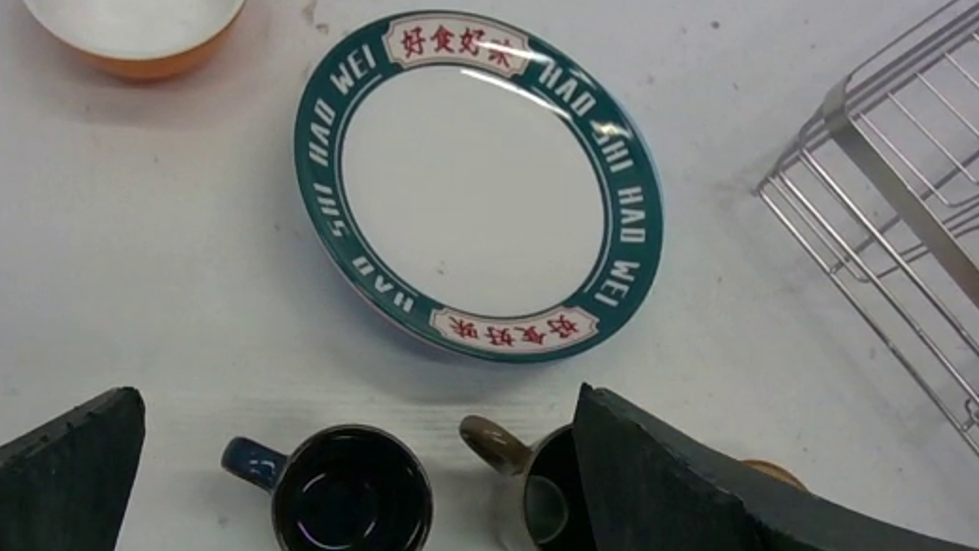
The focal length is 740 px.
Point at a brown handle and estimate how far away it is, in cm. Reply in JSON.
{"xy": [487, 438], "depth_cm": 30.7}
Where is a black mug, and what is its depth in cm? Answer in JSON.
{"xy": [349, 493], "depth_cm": 34.9}
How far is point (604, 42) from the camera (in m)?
0.466
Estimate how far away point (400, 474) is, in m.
0.310
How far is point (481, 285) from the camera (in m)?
0.366
